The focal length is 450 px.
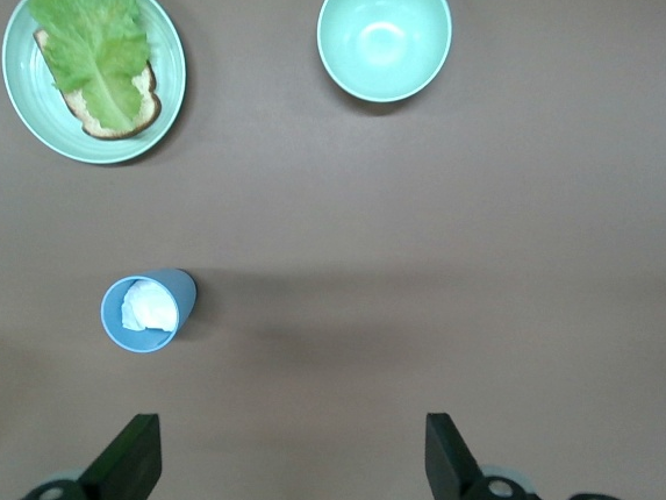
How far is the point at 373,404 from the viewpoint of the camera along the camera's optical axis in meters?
0.575

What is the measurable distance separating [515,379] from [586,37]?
412 mm

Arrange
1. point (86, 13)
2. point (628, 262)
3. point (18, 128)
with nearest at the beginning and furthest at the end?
point (86, 13) → point (18, 128) → point (628, 262)

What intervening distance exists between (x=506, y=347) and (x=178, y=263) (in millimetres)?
419

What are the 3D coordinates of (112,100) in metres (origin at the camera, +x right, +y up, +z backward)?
(-0.237, 0.161, -0.477)

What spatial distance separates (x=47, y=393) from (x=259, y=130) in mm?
433

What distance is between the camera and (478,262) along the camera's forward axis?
54.8cm

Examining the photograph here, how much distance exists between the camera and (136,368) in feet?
1.848

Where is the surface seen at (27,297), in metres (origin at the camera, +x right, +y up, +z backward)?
(-0.380, -0.059, -0.547)

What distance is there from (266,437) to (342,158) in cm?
36.7

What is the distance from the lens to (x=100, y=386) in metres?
0.567

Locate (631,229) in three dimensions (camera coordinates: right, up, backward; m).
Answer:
(0.359, 0.024, -0.545)

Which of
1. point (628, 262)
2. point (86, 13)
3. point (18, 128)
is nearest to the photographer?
point (86, 13)

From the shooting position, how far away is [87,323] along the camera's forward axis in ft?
1.816

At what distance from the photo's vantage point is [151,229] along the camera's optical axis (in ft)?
1.759

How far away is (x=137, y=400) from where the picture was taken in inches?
22.46

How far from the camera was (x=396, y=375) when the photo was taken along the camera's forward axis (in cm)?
56.9

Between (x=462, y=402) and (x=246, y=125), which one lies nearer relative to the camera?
(x=246, y=125)

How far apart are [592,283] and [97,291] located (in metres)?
0.609

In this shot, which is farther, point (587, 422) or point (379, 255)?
point (587, 422)

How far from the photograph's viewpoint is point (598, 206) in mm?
540

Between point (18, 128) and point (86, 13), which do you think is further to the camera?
point (18, 128)

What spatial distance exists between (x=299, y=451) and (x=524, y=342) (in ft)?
1.051
